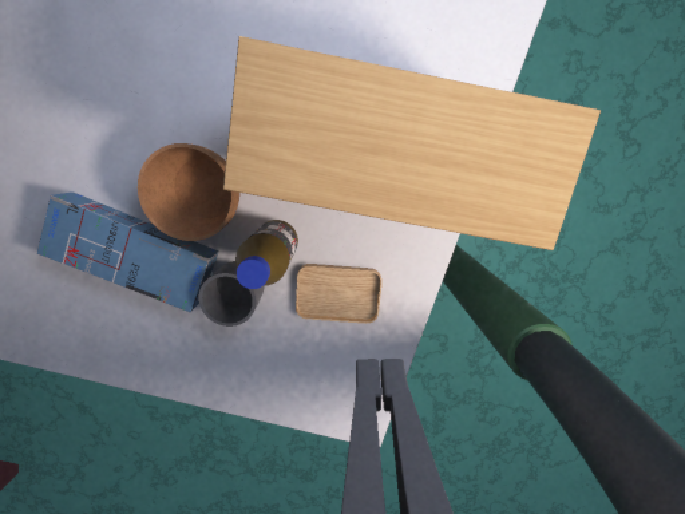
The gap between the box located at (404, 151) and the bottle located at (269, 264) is 5.6 cm.
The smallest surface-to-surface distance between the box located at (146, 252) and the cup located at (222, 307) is 0.5 cm.
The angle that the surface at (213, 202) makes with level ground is 0°.
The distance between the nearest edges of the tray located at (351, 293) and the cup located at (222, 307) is 4.5 cm.
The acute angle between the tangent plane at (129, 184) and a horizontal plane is 0°.
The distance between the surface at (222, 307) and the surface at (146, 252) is 11.6 cm.
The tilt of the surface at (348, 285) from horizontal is 0°.
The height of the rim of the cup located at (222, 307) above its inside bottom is 5.5 cm.
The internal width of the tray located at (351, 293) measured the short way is 7.2 cm.
